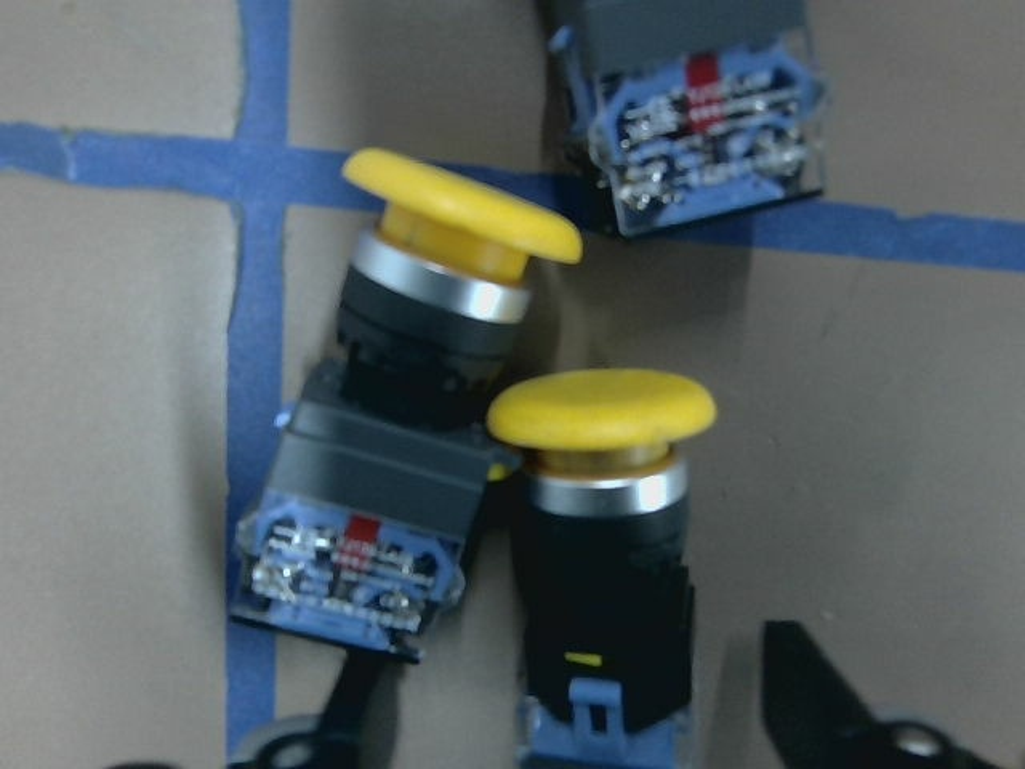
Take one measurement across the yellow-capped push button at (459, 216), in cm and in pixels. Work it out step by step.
Real size ≈ 1.5 cm
Edges: (442, 265), (473, 181)
Size in pixels = sqrt((473 - 442)^2 + (265 - 181)^2) = 90 px
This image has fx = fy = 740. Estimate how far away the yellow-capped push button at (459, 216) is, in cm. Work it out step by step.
Depth = focal length * real size / size in pixels = 740 * 1.5 / 90 = 12.3 cm
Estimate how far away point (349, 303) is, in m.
0.131
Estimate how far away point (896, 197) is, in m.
0.155
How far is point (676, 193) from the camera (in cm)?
12.9
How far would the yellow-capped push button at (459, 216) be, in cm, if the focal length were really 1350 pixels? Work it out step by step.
Depth = focal length * real size / size in pixels = 1350 * 1.5 / 90 = 22.5 cm
